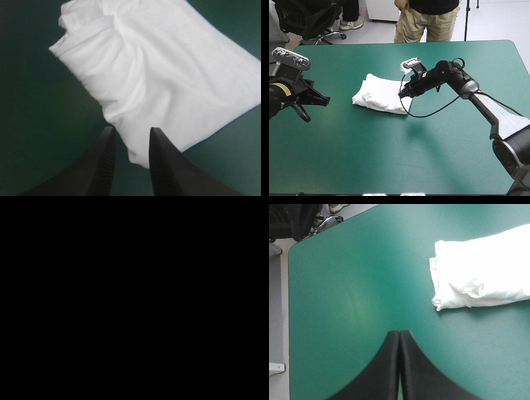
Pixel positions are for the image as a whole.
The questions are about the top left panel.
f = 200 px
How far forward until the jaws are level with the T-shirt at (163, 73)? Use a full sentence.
Depth-wise, along the approach, the T-shirt at (163, 73) lies in front of the fingers by 14.5 centimeters.

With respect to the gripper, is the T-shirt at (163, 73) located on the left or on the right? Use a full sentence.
To line up with the T-shirt at (163, 73), the gripper must shift right.

